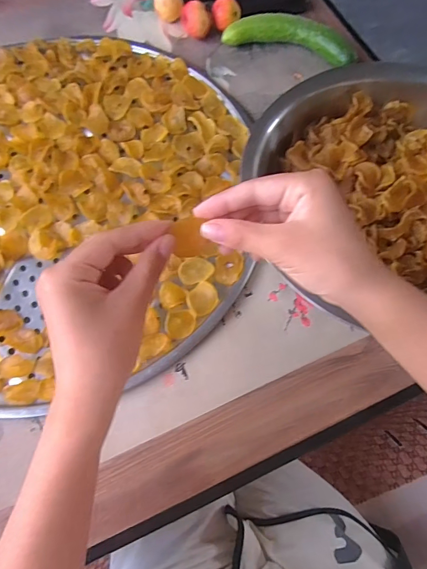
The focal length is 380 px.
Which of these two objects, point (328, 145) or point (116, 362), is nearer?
point (116, 362)

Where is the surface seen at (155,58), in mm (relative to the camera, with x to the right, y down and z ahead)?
(-79, -309, 546)

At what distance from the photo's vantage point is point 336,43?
0.519 metres

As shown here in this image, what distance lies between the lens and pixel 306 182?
232 mm

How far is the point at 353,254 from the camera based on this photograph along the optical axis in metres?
0.219

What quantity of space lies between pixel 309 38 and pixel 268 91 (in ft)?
0.296

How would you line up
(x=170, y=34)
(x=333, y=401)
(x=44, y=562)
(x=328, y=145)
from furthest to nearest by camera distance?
(x=170, y=34), (x=328, y=145), (x=333, y=401), (x=44, y=562)

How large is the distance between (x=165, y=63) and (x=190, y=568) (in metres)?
0.618

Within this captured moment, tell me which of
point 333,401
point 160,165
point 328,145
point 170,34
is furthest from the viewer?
point 170,34

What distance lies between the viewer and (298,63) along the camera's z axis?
0.551 meters

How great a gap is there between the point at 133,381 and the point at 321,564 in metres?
0.279

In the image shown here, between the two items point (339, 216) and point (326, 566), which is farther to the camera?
point (326, 566)

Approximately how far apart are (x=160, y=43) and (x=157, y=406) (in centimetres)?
51.3

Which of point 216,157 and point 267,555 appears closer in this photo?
point 267,555

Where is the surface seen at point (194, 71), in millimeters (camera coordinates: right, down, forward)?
(-26, -291, 540)

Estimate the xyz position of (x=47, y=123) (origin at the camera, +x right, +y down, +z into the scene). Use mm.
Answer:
(-209, -201, 500)

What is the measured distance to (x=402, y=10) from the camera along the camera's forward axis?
169.2cm

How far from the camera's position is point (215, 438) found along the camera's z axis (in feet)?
1.163

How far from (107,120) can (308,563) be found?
572 millimetres

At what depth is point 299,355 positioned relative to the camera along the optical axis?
1.263 ft

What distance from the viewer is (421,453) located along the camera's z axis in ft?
1.765

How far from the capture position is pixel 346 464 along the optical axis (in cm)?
55.9

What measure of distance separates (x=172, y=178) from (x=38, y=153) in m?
0.166
